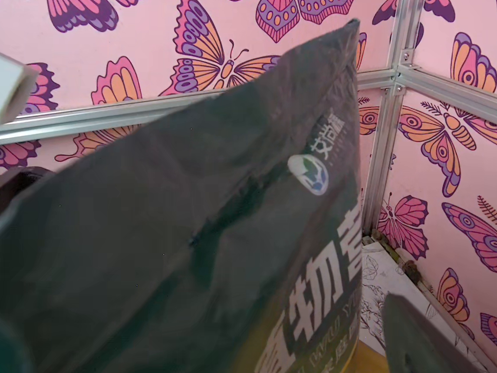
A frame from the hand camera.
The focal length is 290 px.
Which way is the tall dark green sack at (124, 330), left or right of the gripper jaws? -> Going by the photo, left.
